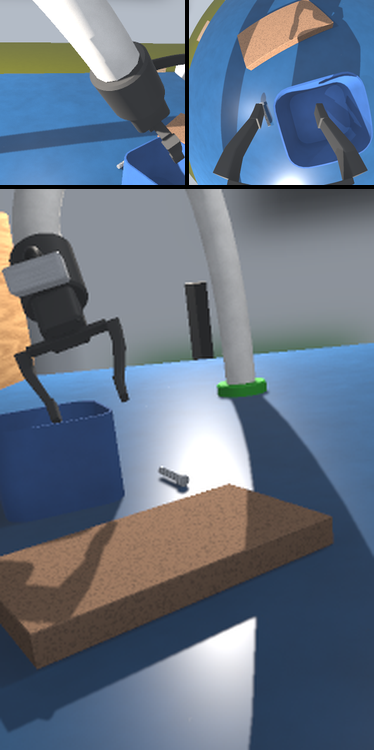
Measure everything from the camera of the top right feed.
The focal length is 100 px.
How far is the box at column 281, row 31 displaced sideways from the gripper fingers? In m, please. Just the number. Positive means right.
-0.017
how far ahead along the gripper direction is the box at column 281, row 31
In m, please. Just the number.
0.161
